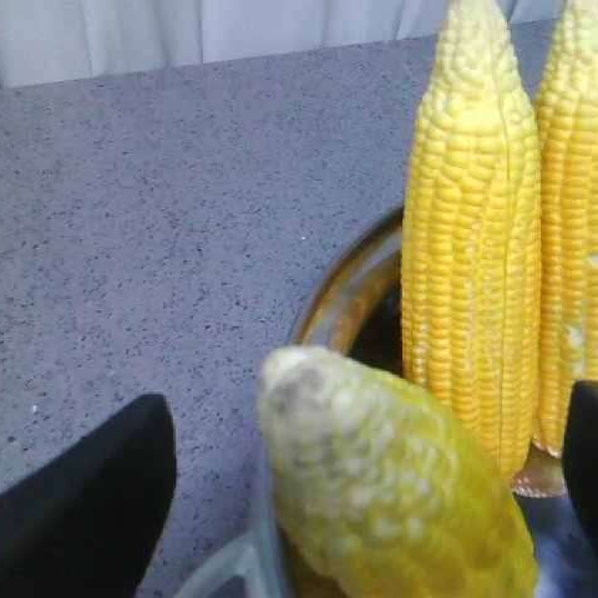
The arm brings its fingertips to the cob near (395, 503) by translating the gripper 0 cm to the right, 0 cm down and 2 cm back.
